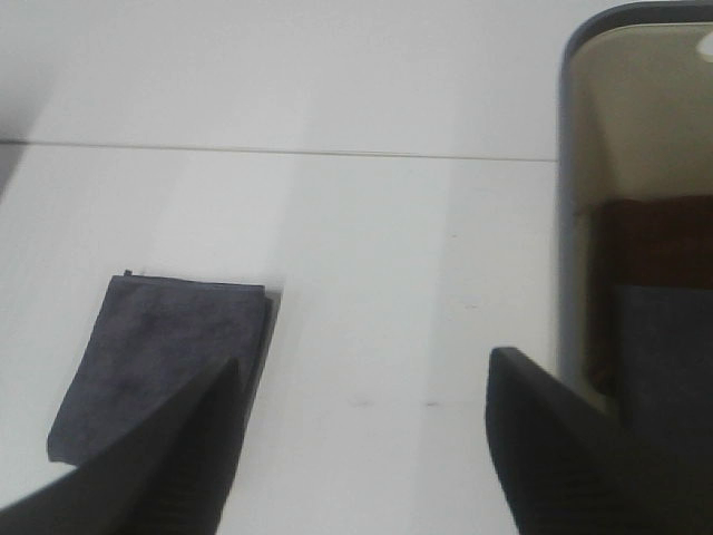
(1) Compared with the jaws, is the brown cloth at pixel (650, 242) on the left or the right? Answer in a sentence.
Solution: In the photo, the brown cloth at pixel (650, 242) is found to the right of the gripper.
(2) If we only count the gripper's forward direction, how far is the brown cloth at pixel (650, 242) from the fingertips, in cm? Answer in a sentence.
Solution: In the pointing direction, the distance still to close between the jaws and the brown cloth at pixel (650, 242) is 30.3 cm.
